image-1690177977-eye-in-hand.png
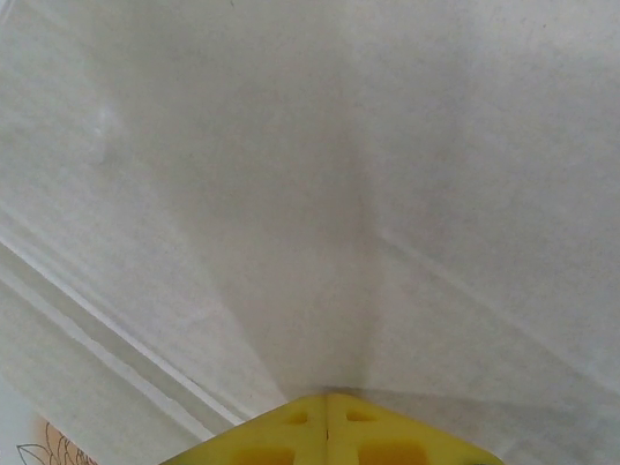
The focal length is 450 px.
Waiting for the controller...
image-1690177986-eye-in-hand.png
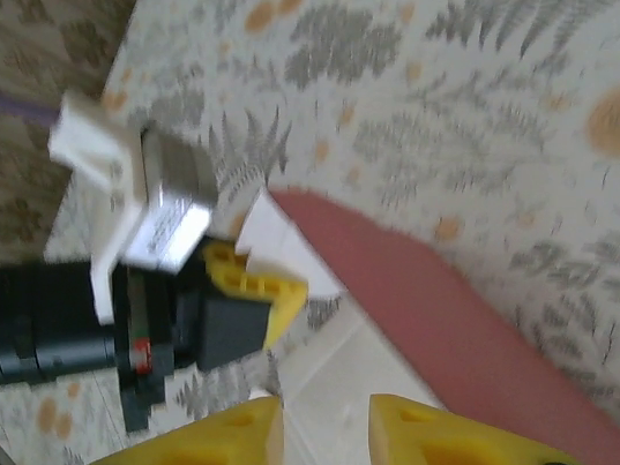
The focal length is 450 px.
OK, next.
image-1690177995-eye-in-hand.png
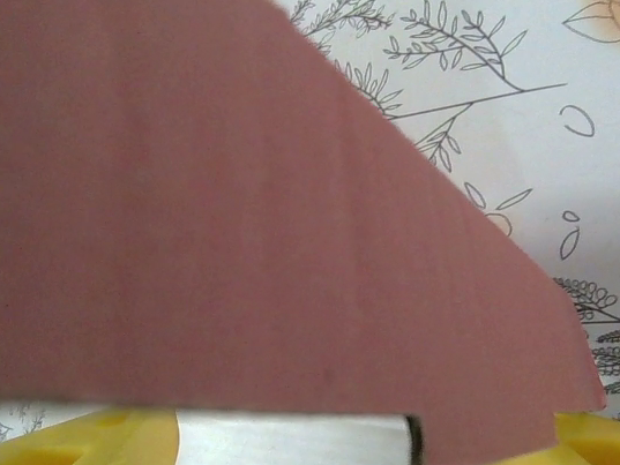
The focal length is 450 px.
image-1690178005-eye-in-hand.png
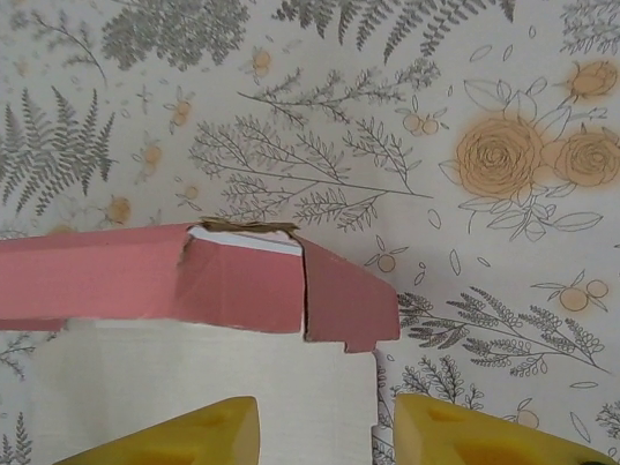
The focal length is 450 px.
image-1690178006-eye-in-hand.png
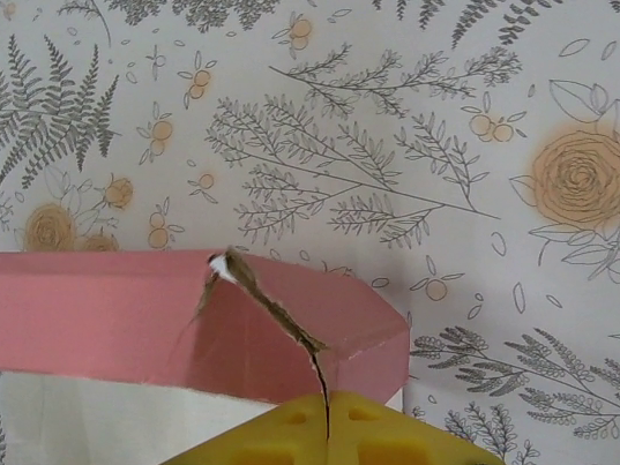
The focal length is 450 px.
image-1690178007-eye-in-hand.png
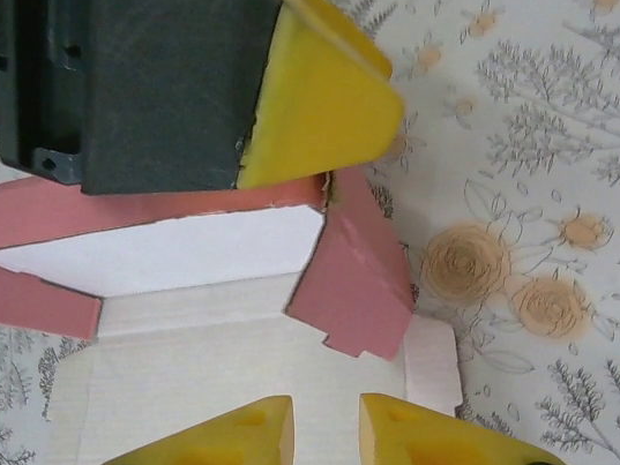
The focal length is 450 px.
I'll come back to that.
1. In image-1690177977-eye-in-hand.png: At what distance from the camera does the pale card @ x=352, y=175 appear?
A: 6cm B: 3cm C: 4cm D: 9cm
D: 9cm
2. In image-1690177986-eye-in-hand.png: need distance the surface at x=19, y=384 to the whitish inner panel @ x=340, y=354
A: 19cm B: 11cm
A: 19cm
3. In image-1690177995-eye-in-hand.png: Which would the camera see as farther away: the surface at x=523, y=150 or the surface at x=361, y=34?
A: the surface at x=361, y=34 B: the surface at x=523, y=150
A: the surface at x=361, y=34
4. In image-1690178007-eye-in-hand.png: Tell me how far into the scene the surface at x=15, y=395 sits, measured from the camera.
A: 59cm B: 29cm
B: 29cm
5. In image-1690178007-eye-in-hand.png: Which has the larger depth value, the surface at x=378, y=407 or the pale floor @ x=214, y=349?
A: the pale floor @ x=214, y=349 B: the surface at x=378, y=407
A: the pale floor @ x=214, y=349
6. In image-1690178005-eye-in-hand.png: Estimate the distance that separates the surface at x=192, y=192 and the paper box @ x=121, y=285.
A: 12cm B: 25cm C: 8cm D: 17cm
D: 17cm
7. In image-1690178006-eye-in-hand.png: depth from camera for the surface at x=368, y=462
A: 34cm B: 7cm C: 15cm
B: 7cm
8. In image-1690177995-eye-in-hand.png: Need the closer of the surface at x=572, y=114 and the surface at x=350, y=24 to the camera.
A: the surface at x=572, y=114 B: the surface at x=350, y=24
A: the surface at x=572, y=114
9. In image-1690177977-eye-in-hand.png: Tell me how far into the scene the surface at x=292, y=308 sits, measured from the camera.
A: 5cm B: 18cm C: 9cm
C: 9cm
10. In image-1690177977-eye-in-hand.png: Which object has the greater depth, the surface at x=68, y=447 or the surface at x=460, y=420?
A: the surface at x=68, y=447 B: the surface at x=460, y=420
A: the surface at x=68, y=447
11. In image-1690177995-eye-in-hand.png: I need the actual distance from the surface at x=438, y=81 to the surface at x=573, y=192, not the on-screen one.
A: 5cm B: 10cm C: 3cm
A: 5cm
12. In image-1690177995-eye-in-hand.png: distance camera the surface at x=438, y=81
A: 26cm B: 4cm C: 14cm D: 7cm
C: 14cm
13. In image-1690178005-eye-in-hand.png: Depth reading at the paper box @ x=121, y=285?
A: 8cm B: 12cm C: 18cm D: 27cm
B: 12cm
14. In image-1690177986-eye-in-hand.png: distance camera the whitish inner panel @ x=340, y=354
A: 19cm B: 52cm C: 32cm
C: 32cm
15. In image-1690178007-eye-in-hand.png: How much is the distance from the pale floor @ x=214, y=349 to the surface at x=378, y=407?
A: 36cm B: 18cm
B: 18cm
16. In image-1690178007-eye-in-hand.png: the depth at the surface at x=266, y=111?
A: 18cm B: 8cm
B: 8cm
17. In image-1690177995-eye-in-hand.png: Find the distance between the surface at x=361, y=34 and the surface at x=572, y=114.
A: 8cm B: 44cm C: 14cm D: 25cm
A: 8cm
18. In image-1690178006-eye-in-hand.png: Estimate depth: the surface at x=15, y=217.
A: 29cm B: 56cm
A: 29cm
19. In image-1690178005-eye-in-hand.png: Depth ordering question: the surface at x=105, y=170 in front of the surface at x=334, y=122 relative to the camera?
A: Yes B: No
B: No
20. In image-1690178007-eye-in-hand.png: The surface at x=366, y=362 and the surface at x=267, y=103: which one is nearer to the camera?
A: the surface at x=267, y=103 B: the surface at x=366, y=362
A: the surface at x=267, y=103
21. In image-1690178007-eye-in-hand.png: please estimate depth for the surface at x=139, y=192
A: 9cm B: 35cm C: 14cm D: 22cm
A: 9cm
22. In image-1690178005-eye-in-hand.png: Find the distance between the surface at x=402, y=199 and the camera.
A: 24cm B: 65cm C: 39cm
A: 24cm
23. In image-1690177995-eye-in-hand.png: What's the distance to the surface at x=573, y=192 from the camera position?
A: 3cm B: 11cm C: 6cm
B: 11cm
